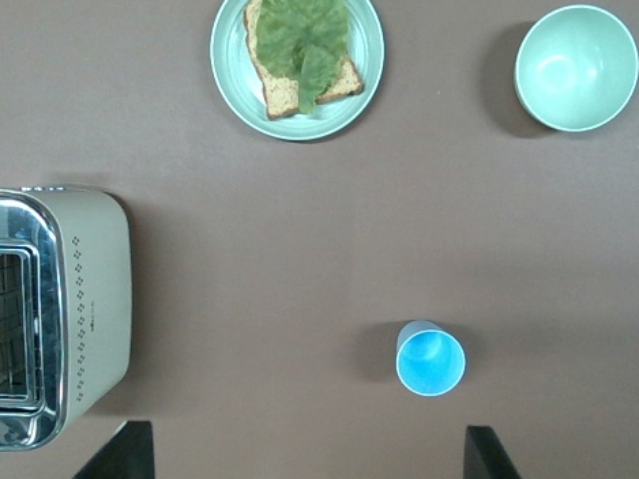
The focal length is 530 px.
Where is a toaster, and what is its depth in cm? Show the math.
Location: (41, 255)
Edge pixels: (17, 188), (17, 449)
Apparent size = 449 - 188 = 261 px
True size ≈ 25.5 cm
Depth = focal length · true size / apparent size = 530 · 25.5 / 261 = 51.8 cm
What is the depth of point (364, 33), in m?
0.617
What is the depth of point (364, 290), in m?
0.664
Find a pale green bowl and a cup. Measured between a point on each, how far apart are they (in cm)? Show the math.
Pale green bowl: at (577, 64), depth ≈ 61.5 cm
Cup: at (431, 361), depth ≈ 64.0 cm
Difference across the image ≈ 39.0 cm
Depth difference = 64.0 - 61.5 = 2.5 cm
Distance = √(difference across the image² + depth difference²) = √(39.0² + 2.5²) = 39.1 cm
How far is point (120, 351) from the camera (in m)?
0.625
